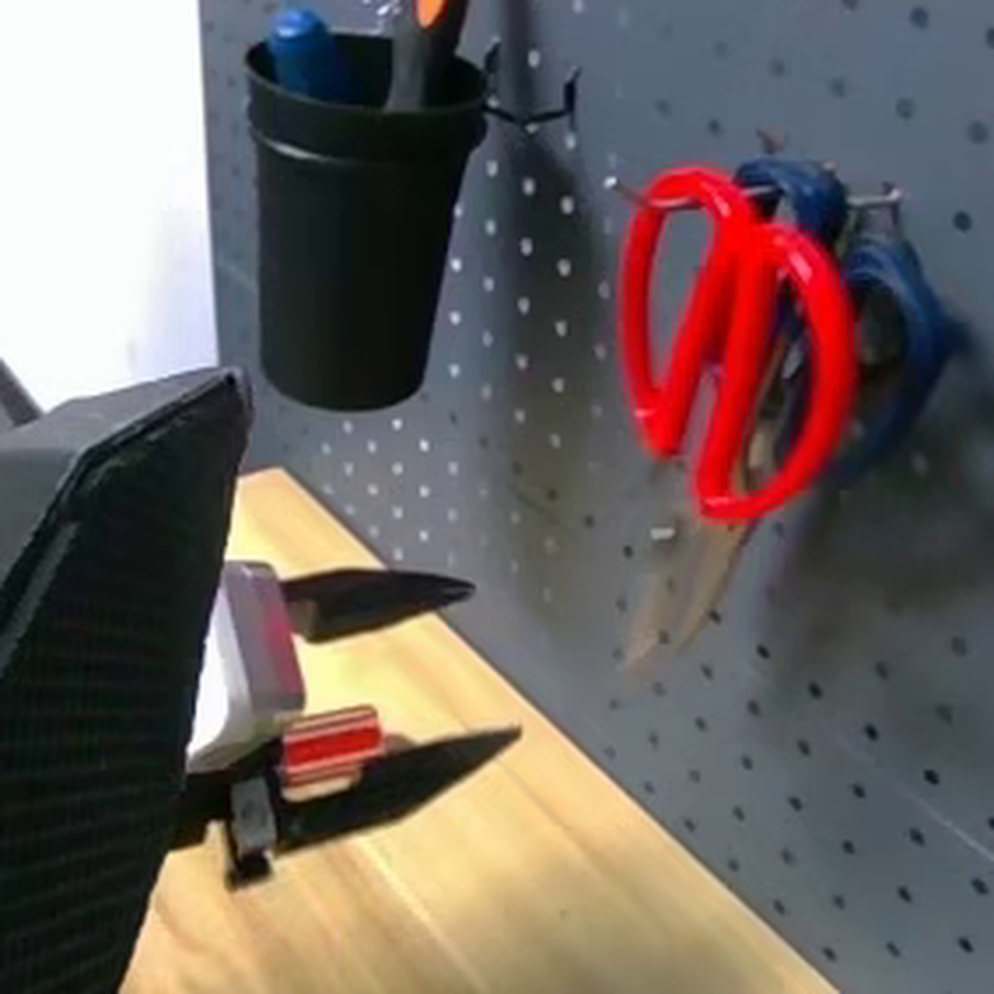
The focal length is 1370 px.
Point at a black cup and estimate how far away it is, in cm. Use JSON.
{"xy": [355, 180], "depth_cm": 43.8}
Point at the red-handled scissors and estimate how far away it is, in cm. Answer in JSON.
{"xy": [761, 260], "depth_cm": 34.5}
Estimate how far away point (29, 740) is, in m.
0.068
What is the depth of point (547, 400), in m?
0.542
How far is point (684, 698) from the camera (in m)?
0.522
